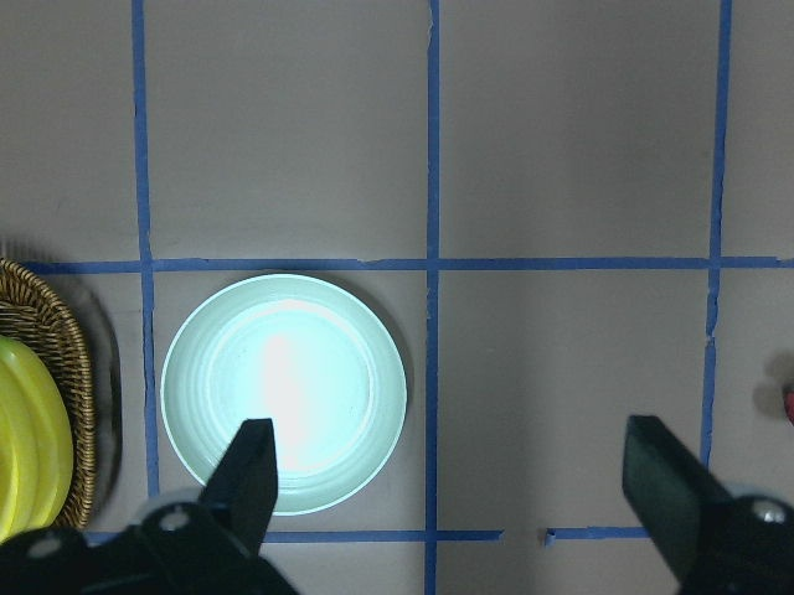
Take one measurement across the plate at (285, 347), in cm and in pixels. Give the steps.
Real size: about 19.9 cm
Edges: (173, 343), (398, 439)
Apparent size = sqrt((398 - 173)^2 + (439 - 343)^2) = 245 px
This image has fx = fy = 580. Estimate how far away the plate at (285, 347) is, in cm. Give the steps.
Depth = focal length * real size / apparent size = 580 * 19.9 / 245 = 47.1 cm
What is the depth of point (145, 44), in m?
0.468
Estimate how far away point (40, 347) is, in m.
0.475
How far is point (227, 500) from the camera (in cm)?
11.1
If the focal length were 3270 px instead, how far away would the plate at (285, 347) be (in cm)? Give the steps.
Depth = focal length * real size / apparent size = 3270 * 19.9 / 245 = 265.6 cm
